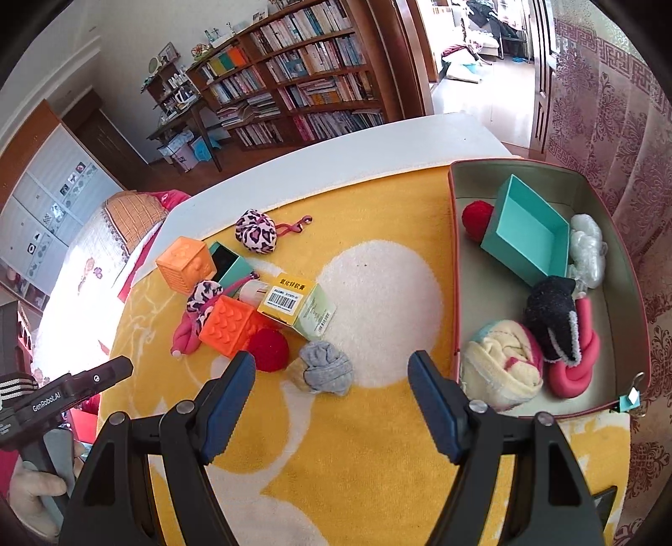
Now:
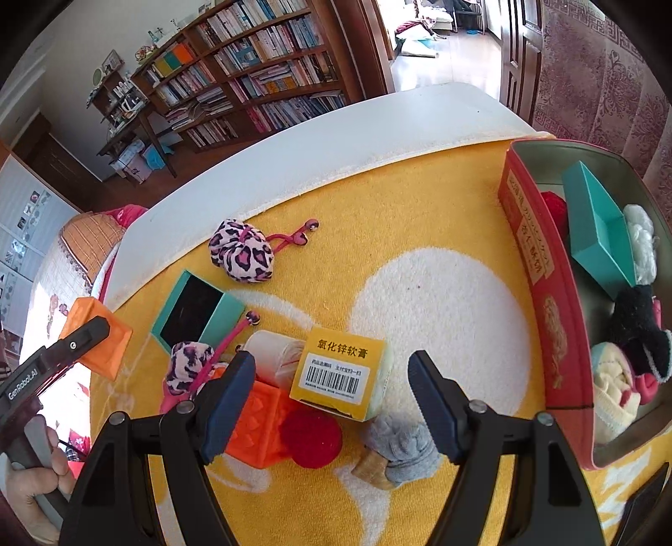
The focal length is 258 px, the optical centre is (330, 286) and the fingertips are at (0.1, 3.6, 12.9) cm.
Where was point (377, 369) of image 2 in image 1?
[307, 297]
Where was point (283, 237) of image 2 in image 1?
[287, 226]
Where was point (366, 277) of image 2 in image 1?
[333, 256]
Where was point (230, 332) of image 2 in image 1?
[237, 281]
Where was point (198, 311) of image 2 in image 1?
[220, 267]
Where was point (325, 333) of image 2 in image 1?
[286, 276]
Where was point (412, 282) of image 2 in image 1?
[362, 262]
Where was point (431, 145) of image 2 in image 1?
[408, 166]
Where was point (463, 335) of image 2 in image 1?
[388, 300]
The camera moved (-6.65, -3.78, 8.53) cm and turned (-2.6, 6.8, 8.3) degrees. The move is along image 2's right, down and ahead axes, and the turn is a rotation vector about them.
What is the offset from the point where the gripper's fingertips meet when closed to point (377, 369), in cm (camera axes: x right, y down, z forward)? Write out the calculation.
Match in image 1: (307, 297)
Lens distortion: small
With the camera's turn undone = (307, 297) rotated by (2.6, -6.8, -8.3) degrees = (277, 291)
Disparity in x = 277 - 377 = -100 px
Pixels from centre = 277 - 330 = -53 px
Depth = (focal length · move right - pixels from centre · move ahead) / disparity = (258 · (-6.65) - (-53) · 8.53) / (-100) = (-1715.7 - (-452.09)) / (-100) = -1263.61 / (-100) = 12.6 cm
Right of the camera ≈ 2.4 cm
Down from the camera ≈ 4.3 cm
From the fingertips = (right, down, depth) - fingertips = (2.4, 4.3, 12.6) - (0.1, 3.6, 12.9) = (2.3, 0.7, -0.3) cm
Between the fingers? maybe
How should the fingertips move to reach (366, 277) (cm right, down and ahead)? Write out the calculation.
Match in image 1: (333, 256)
Lens distortion: small
With the camera's turn undone = (333, 256) rotated by (2.6, -6.8, -8.3) degrees = (297, 246)
Disparity in x = 297 - 366 = -69 px
Pixels from centre = 297 - 330 = -33 px
Depth = (focal length · move right - pixels from centre · move ahead) / disparity = (258 · (-6.65) - (-33) · 8.53) / (-69) = (-1715.7 - (-281.49)) / (-69) = -1434.21 / (-69) = 20.8 cm
Right of the camera = (x - centre x) · depth / focal length = (366 - 330) · 20.8 / 258 = 2.9 cm
Down from the camera = (y - centre y) · depth / focal length = (277 - 286) · 20.8 / 258 = -0.7 cm
From the fingertips = (right, down, depth) - fingertips = (2.9, -0.7, 20.8) - (0.1, 3.6, 12.9) = (2.8, -4.3, 7.9) cm
Between the fingers? no
